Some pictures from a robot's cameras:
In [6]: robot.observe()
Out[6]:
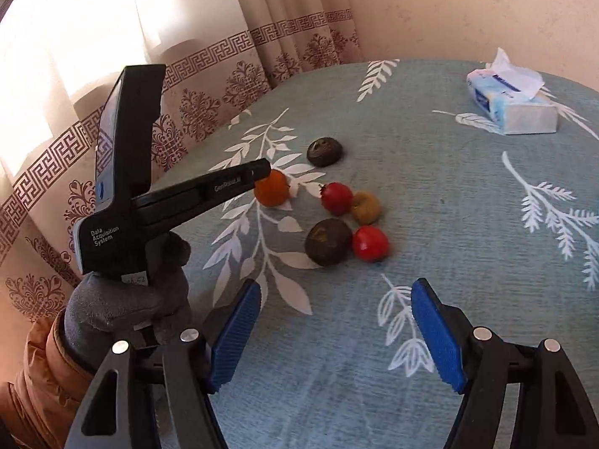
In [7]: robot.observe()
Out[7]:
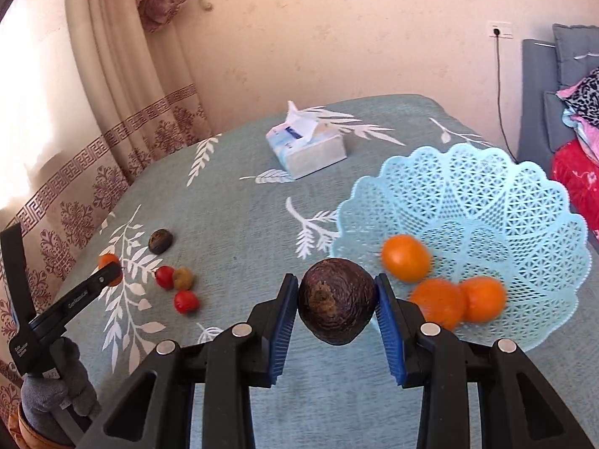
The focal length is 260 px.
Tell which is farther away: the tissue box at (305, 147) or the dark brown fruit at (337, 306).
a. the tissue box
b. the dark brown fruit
a. the tissue box

